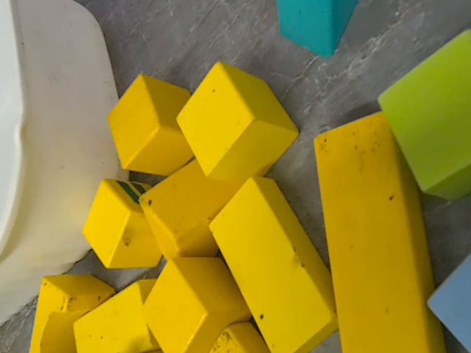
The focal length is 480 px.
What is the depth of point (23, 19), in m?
0.220
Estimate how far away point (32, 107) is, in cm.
21.2
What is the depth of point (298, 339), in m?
0.169
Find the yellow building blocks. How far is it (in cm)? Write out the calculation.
Pixel: (275, 270)
Endpoints: (239, 189), (317, 345)
Apparent size = √((317 − 239)² + (345 − 189)²) = 174 px
Physical size ≈ 6.3 cm
Depth = focal length × physical size / apparent size = 480 × 6.3 / 174 = 17.4 cm
